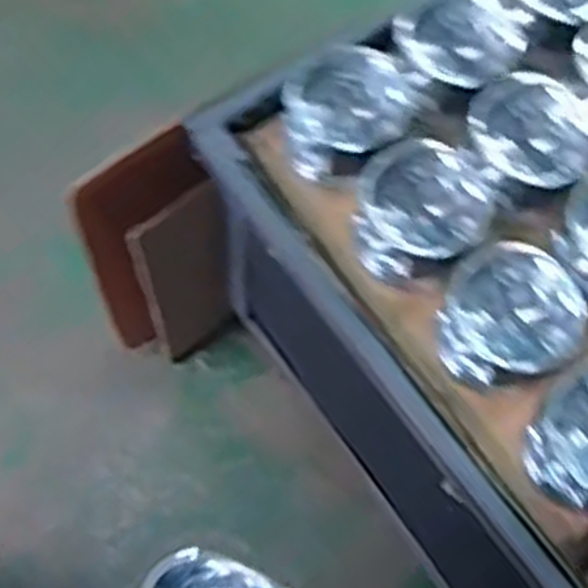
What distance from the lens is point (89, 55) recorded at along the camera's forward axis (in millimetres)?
1819

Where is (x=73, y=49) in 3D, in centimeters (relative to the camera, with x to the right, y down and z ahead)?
(-43.1, -47.9, 181.8)

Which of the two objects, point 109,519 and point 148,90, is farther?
point 148,90

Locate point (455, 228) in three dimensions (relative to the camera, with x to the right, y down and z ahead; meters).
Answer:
(0.152, -0.062, 0.879)

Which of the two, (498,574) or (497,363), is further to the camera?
(498,574)

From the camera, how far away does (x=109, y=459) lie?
148.9 cm

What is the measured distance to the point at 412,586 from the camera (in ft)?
4.835

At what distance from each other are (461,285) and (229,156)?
25.6 cm

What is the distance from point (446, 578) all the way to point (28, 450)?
69.6 cm

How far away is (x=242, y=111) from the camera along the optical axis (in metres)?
0.932

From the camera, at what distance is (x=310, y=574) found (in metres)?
1.502

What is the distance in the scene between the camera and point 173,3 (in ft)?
5.980

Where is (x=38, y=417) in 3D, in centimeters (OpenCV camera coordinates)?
(-41.6, 20.1, 150.5)

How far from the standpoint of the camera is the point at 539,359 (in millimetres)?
795

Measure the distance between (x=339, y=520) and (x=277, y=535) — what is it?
102 mm

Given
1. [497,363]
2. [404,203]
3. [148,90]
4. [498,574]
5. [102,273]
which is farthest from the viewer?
[148,90]

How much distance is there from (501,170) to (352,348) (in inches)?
8.55

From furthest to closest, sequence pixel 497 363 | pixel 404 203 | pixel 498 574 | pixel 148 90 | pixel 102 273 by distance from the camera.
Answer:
pixel 148 90 → pixel 498 574 → pixel 102 273 → pixel 404 203 → pixel 497 363

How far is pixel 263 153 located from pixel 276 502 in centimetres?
71.8

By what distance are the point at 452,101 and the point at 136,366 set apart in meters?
0.781

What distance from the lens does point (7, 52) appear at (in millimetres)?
1804

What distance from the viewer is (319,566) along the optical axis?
4.916ft

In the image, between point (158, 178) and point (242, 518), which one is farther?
point (242, 518)
